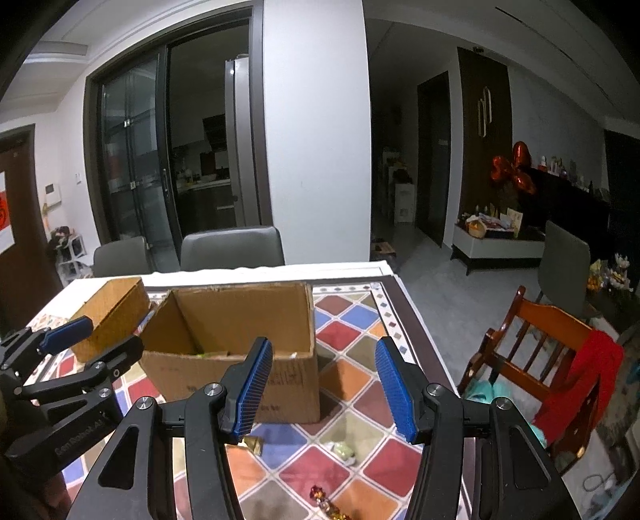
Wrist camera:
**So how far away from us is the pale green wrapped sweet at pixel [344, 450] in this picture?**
256 millimetres

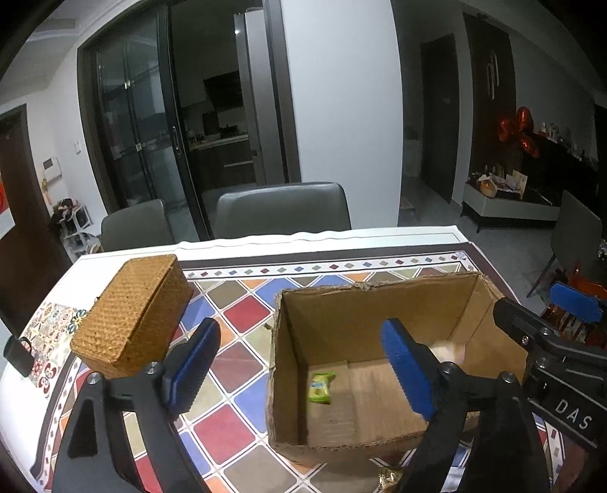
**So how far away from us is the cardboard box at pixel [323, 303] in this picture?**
221 millimetres

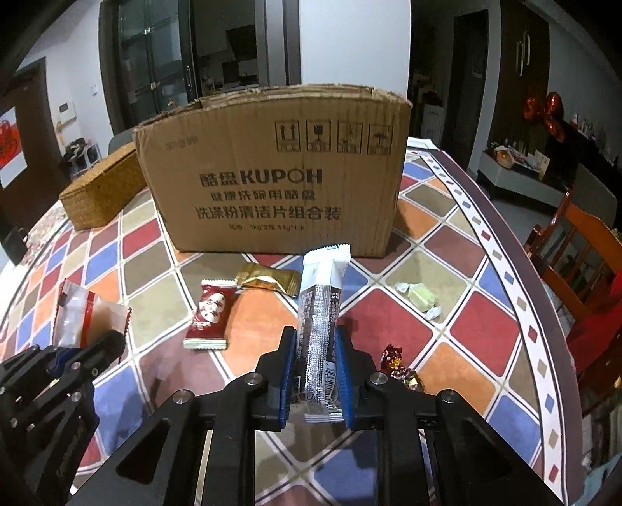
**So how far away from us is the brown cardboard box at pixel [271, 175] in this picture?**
171 millimetres

